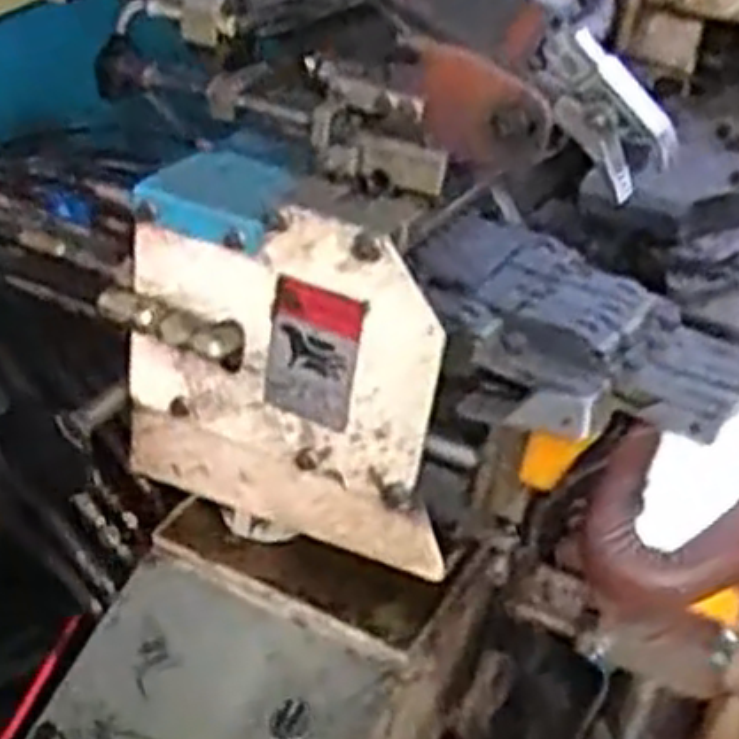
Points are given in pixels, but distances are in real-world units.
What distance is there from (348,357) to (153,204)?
14.3 centimetres

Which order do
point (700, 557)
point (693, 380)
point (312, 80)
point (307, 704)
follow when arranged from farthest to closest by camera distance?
point (307, 704)
point (312, 80)
point (693, 380)
point (700, 557)

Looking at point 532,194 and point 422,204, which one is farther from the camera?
point 532,194

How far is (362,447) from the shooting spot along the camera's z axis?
699 mm

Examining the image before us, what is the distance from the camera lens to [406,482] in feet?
2.30

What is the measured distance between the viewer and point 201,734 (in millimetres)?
847

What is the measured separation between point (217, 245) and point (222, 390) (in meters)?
0.09

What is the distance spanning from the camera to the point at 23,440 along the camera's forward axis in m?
0.99

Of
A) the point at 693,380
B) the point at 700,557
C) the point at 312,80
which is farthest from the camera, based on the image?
the point at 312,80

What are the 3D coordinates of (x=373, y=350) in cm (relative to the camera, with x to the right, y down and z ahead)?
(0.1, -1.0, 66.6)

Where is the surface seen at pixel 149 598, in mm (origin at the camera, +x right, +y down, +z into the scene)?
(-168, 176, 904)

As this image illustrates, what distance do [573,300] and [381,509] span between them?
160mm

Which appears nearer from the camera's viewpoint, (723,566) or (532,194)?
(723,566)

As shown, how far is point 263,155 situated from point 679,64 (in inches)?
19.64

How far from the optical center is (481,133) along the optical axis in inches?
27.26

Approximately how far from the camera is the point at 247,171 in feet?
2.42

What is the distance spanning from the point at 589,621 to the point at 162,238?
330 millimetres

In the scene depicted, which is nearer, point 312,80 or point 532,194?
point 312,80

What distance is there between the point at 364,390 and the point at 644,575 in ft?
0.58

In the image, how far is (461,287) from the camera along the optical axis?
68.5 centimetres

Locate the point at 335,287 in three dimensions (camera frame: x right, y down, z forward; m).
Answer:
(-0.019, -0.044, 0.666)

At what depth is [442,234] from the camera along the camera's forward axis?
27.69 inches

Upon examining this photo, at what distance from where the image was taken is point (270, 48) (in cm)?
73.2
